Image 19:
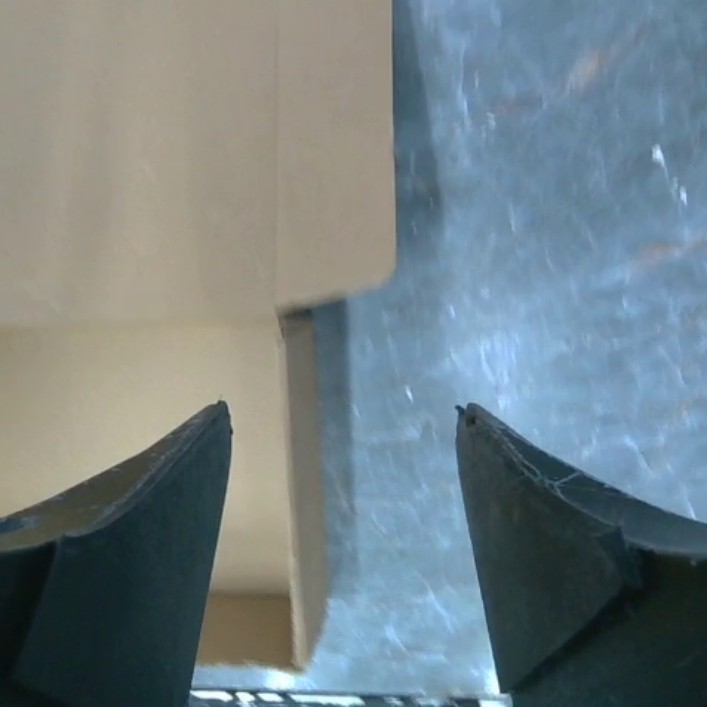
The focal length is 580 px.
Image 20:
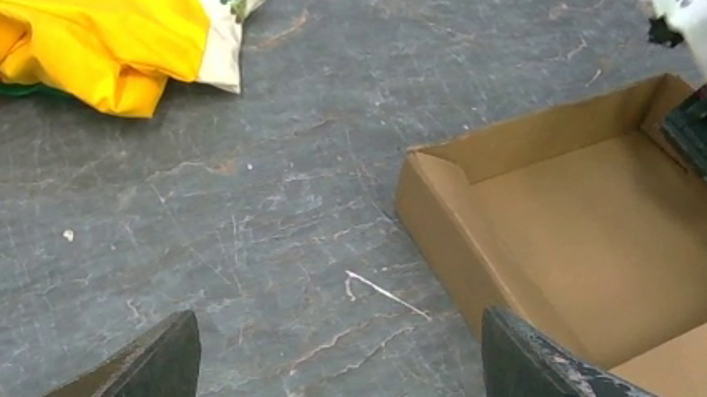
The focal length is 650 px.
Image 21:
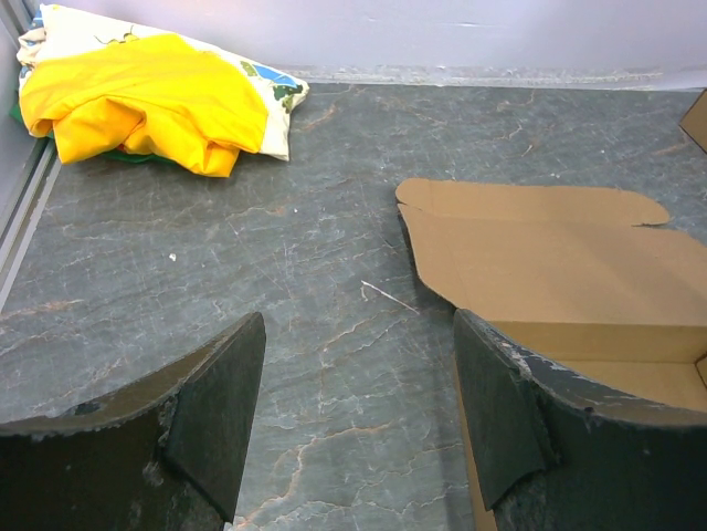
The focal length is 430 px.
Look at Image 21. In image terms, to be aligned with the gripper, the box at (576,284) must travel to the left.
